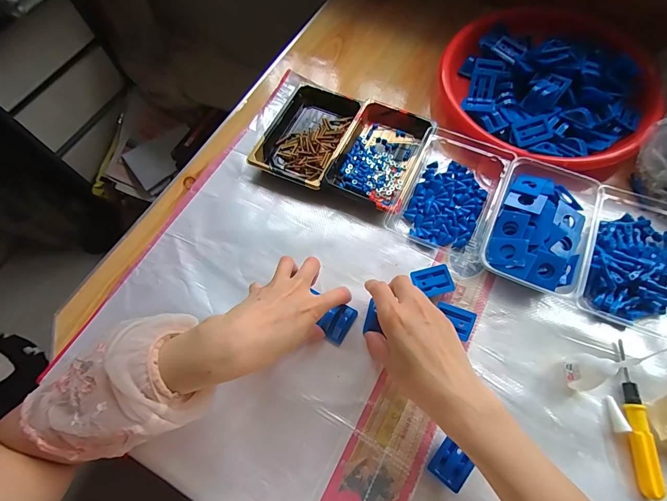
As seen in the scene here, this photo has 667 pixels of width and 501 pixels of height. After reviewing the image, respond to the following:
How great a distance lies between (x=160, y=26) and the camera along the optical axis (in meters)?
1.11

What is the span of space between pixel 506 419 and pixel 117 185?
120.0 cm

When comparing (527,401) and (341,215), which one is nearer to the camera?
(527,401)

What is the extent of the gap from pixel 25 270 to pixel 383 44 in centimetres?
157.7

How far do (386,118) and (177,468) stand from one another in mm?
504

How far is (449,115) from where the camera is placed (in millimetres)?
494

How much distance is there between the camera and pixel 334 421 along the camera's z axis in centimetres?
34.8

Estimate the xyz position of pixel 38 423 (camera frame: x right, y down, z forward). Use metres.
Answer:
(-0.239, 0.141, 0.282)

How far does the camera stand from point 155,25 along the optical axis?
1.10 meters

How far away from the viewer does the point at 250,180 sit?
0.49m

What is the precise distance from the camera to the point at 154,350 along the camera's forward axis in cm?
28.5

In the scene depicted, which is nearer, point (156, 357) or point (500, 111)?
point (156, 357)

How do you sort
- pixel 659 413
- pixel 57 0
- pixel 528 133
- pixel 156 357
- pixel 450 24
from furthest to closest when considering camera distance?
pixel 57 0 > pixel 450 24 > pixel 528 133 > pixel 659 413 > pixel 156 357

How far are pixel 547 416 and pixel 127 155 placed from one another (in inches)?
48.09

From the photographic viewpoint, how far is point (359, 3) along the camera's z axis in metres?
0.63

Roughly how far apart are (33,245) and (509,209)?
1.63 meters

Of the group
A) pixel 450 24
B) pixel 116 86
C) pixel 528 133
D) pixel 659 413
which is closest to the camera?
pixel 659 413

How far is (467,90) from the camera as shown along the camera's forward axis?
523 millimetres

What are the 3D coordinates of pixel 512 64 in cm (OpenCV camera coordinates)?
(26.6, -27.5, 51.7)

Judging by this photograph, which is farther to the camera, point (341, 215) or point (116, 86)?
point (116, 86)

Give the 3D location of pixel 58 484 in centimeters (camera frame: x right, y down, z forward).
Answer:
(-23.7, 20.2, 29.7)

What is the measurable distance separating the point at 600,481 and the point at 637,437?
5.6 cm

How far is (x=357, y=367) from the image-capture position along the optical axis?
0.37 m
